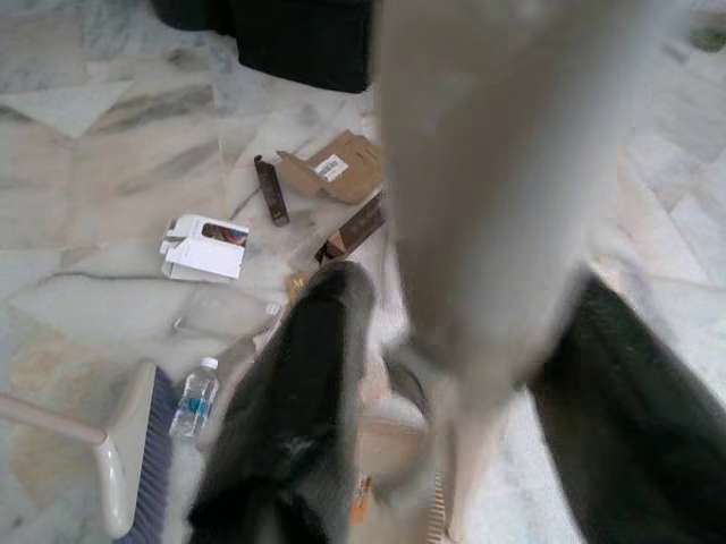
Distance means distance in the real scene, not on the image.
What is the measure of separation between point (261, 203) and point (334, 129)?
0.25 metres

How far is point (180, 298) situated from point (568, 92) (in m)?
0.83

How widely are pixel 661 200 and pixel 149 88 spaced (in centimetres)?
116.3

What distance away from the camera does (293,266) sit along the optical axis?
846 millimetres

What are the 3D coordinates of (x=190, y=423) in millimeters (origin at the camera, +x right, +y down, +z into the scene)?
(-267, 241, 706)

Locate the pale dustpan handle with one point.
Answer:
(499, 203)

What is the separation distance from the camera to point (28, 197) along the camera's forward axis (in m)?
0.89

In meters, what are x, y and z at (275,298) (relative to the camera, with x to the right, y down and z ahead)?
(-0.156, 0.056, 0.814)

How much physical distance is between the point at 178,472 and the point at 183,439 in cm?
4.6

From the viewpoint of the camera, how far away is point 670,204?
97.7 cm

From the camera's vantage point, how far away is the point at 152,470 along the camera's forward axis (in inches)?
22.72

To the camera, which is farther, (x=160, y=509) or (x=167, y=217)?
(x=167, y=217)

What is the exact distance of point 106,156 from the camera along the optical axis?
3.107 feet

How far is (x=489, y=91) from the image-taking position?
77mm

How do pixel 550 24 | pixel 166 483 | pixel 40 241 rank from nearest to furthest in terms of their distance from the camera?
pixel 550 24 < pixel 166 483 < pixel 40 241

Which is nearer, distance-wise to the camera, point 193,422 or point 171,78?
point 193,422

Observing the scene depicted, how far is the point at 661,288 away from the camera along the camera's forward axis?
87.9 cm

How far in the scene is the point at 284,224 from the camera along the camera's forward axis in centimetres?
89.2
